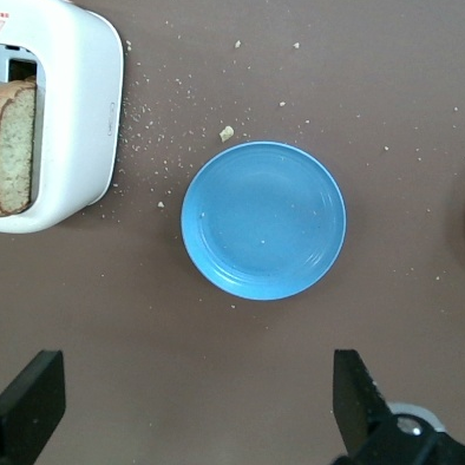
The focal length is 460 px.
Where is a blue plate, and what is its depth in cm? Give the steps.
Location: (263, 217)
Endpoints: (182, 220), (345, 220)
Size in pixels = 345 - 182 = 163 px
Actual size ≈ 19.7 cm
Depth = focal length * actual size / size in pixels = 460 * 19.7 / 163 = 55.6 cm
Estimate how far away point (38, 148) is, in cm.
40.7
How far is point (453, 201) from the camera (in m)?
0.559
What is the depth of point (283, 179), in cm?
55.7
